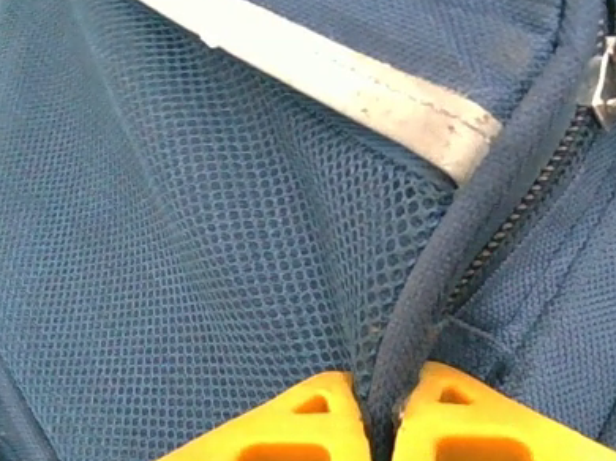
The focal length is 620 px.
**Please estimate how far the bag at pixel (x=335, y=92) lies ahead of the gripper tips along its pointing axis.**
Estimated 0.021m.

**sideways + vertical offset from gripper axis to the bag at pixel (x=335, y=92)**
Move 0.008m left and 0.043m up.

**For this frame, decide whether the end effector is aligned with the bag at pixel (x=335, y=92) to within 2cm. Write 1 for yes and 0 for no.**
0

